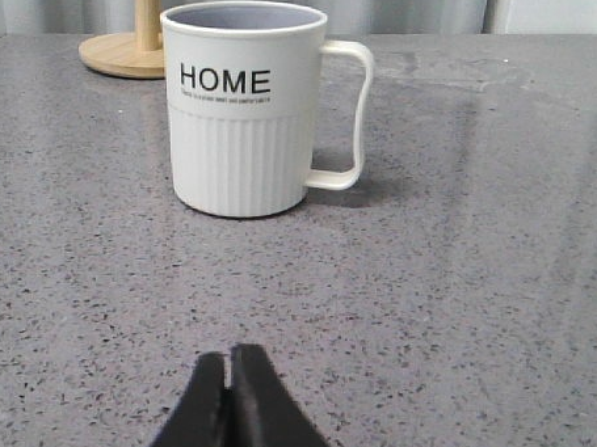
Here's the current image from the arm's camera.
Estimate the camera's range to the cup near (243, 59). 0.296 m.
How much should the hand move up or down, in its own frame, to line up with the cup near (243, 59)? Up 0.036 m.
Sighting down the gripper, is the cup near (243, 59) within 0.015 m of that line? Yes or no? No.
